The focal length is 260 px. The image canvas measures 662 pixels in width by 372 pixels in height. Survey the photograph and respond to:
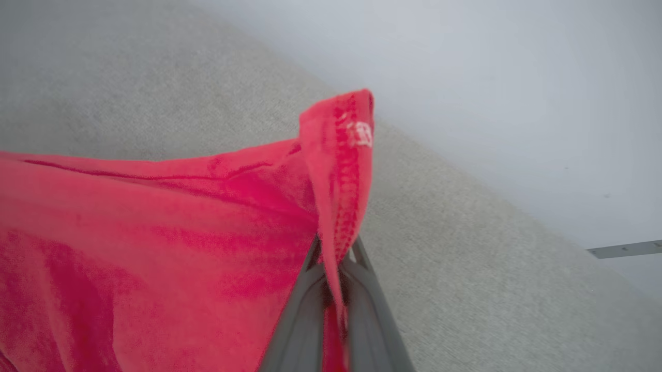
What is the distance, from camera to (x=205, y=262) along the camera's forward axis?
0.205 meters

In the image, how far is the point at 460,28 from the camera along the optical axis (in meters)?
0.266

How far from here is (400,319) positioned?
8.16 inches

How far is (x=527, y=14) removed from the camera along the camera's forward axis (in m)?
0.223

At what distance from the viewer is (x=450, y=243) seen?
23.6 cm

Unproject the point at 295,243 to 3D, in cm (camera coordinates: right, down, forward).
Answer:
(-2.8, 4.8, 21.2)

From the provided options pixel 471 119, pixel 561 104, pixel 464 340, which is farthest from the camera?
pixel 471 119

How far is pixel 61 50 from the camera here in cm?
27.5

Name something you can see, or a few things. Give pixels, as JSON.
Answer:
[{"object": "red hem", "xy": [341, 170]}]

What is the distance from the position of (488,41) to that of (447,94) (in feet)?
0.284

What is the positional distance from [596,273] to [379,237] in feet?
0.757

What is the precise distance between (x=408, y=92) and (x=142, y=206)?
351 millimetres

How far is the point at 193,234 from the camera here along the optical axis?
0.214 meters

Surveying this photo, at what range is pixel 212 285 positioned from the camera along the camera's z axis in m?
0.198

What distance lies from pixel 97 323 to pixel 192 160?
14.7 cm

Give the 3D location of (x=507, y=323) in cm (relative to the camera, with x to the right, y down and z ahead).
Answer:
(15.4, 12.0, 21.7)

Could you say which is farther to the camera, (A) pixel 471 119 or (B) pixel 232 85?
(A) pixel 471 119

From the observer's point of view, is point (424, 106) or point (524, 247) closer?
point (524, 247)
